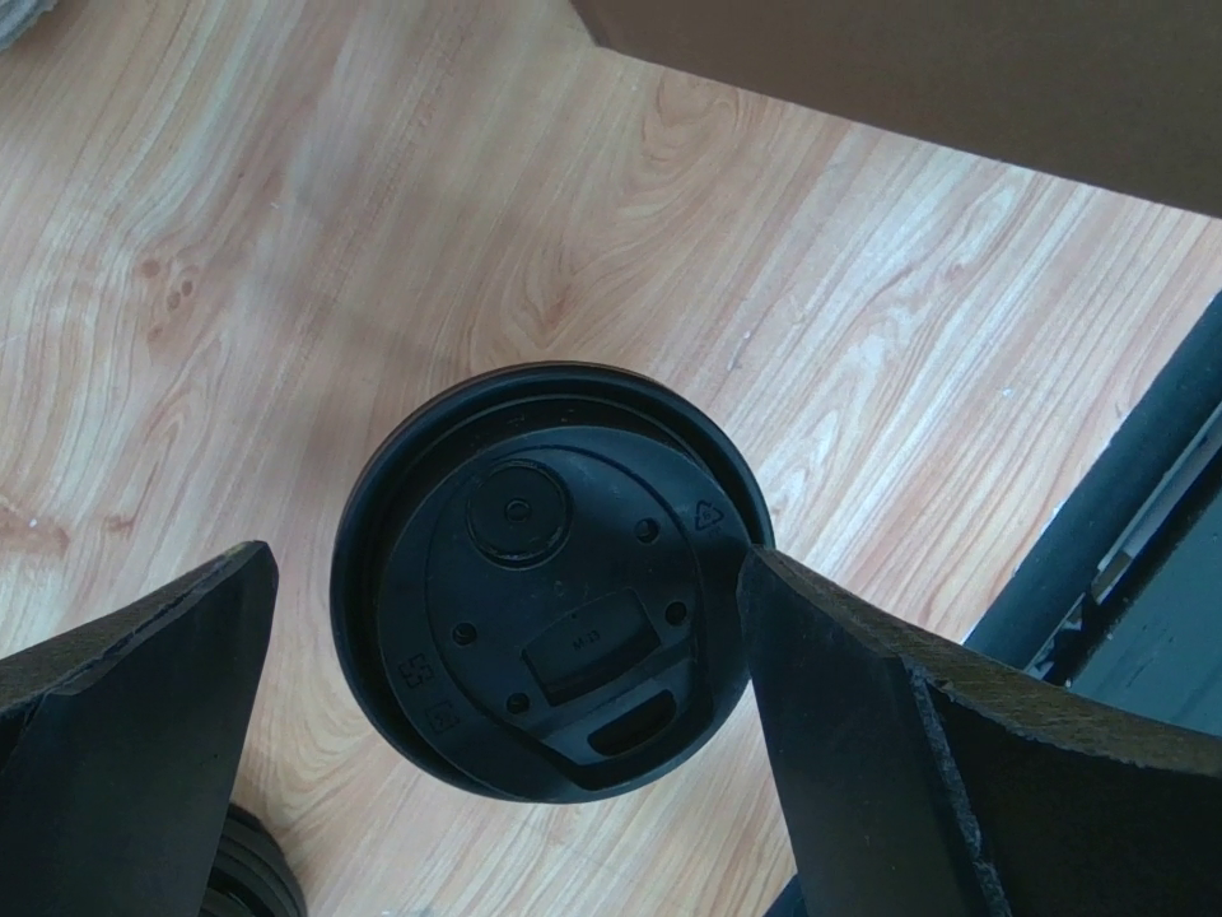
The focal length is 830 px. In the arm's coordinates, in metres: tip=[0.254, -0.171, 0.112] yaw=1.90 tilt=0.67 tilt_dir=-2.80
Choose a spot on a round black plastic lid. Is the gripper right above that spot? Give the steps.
Round black plastic lid: at (553, 524)
Where the gripper would land: (506, 569)
Gap right in the image ≈ 0.008 m
Gap up in the image ≈ 0.008 m
Image right, in the arm's axes = (cos(yaw), sin(yaw)) = (cos(1.90), sin(1.90)) = (-0.323, 0.946)
Image up, in the arm's axes = (-sin(yaw), cos(yaw)) = (-0.946, -0.323)
Move = gap right × image right + gap up × image up = 0.008 × (-0.323, 0.946) + 0.008 × (-0.946, -0.323) = (-0.010, 0.005) m
Target = tip + move = (0.254, -0.171) + (-0.010, 0.005) = (0.244, -0.166) m
Distance to move = √((-0.010)² + 0.005²) = 0.011 m
Lined up (within 0.02 m)? 0.011 < 0.02, so yes
